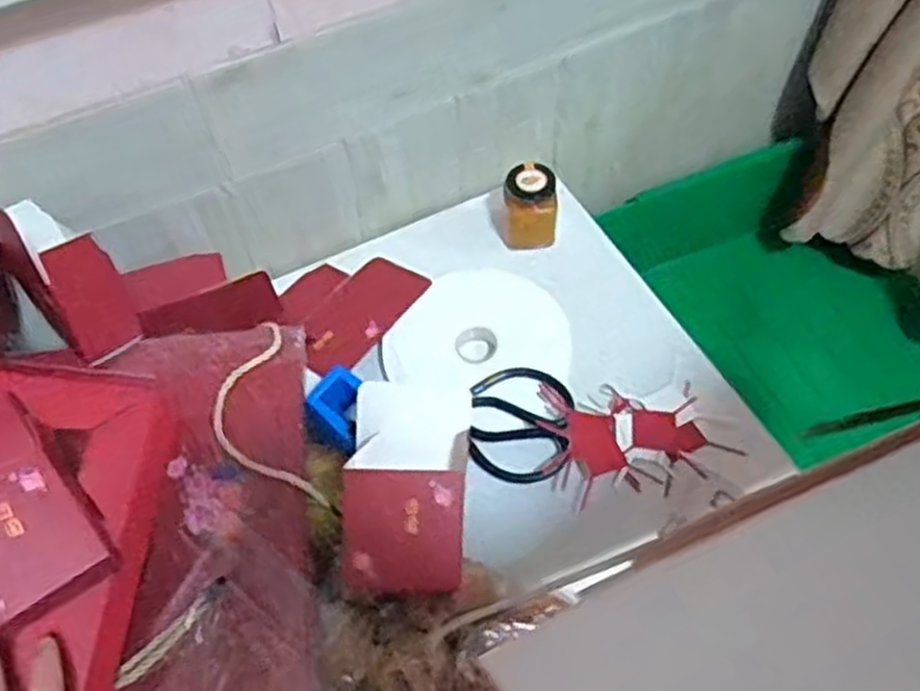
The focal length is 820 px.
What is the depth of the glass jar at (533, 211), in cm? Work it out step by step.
Edge pixels: (530, 161), (531, 249)
True size ~ 8.9 cm
Size in pixels = sqrt((531 - 530)**2 + (249 - 161)**2) = 88 px
Distance = focal length * true size / size in pixels = 820 * 8.9 / 88 = 82.9 cm
